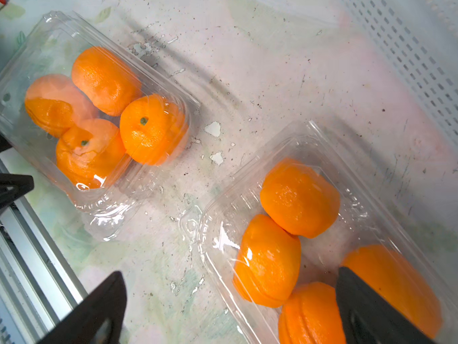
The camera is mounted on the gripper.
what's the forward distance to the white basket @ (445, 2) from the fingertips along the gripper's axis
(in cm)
Roughly 25.7 centimeters.

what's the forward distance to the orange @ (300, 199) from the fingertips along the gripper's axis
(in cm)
Roughly 9.3 centimeters.

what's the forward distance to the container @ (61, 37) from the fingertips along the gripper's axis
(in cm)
Roughly 32.3 centimeters.

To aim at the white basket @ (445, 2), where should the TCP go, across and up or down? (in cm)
Right 26.6 centimeters / up 11.4 centimeters.

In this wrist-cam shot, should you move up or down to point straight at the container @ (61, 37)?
Up.

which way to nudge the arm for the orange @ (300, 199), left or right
Right.

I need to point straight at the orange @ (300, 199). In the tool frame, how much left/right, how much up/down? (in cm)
Right 6.5 centimeters / down 3.5 centimeters.

